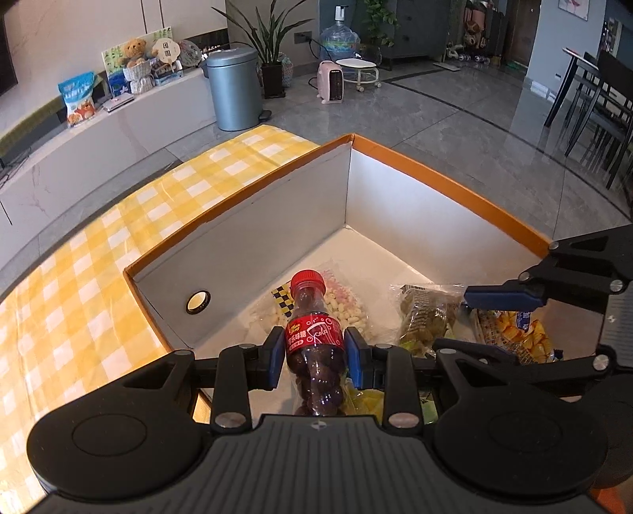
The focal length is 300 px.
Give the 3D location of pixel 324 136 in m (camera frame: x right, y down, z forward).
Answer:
(0.026, -0.574, 1.230)

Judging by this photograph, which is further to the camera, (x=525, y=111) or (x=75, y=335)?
(x=525, y=111)

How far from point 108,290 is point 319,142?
43.87 inches

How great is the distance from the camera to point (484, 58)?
2883mm

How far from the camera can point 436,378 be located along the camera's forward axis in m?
0.085

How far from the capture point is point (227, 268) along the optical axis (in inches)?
8.23

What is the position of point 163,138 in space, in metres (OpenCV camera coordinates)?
(-0.749, -0.606, 1.185)

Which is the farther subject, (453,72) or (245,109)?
(453,72)

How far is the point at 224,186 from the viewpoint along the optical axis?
352 mm

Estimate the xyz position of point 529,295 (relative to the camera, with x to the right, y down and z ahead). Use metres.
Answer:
(0.120, 0.018, 0.136)

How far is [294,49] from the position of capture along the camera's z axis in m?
1.620

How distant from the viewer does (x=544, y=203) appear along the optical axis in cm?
99.2

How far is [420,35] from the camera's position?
75.54 inches

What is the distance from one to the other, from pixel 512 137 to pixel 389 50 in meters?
1.202

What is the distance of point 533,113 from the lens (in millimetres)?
1752

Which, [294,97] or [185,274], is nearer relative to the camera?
[185,274]

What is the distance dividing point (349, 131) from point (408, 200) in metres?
1.163

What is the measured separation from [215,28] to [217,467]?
1.838 meters

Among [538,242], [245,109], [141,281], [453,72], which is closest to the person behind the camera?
[141,281]

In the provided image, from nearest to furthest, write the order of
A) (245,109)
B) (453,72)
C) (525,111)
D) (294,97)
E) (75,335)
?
(75,335)
(245,109)
(294,97)
(525,111)
(453,72)

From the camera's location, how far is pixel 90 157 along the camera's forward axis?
3.095ft

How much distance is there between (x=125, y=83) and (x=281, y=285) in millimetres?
1483

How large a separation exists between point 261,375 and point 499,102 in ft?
8.433
